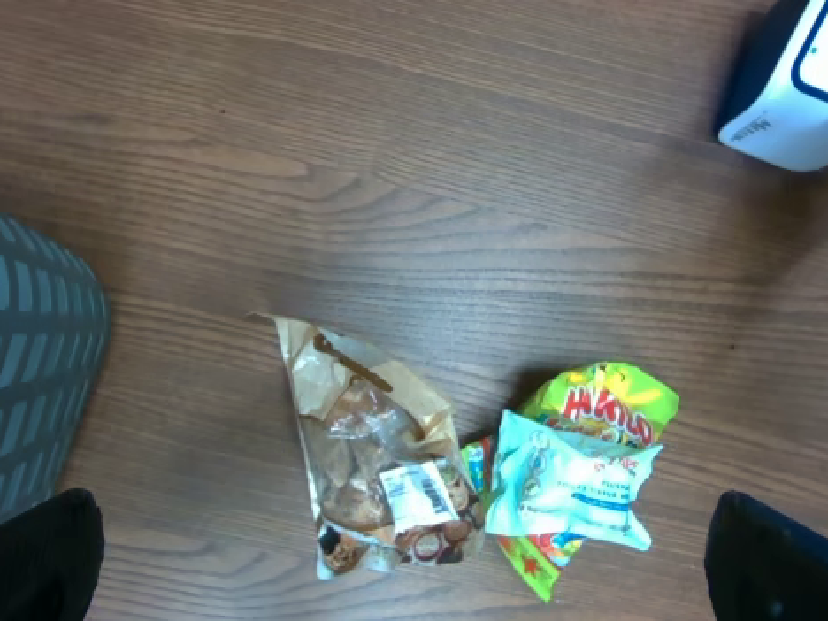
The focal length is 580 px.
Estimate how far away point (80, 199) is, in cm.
41.1
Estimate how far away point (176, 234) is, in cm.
41.7
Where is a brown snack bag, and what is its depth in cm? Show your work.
Location: (397, 503)
Opposite edges: (304, 450), (452, 423)
Size in pixels = sqrt((452 - 304)^2 + (450 - 423)^2) = 150 px
Physical size: about 10.5 cm
Depth = focal length * physical size / size in pixels = 580 * 10.5 / 150 = 40.6 cm
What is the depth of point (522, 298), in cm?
44.1
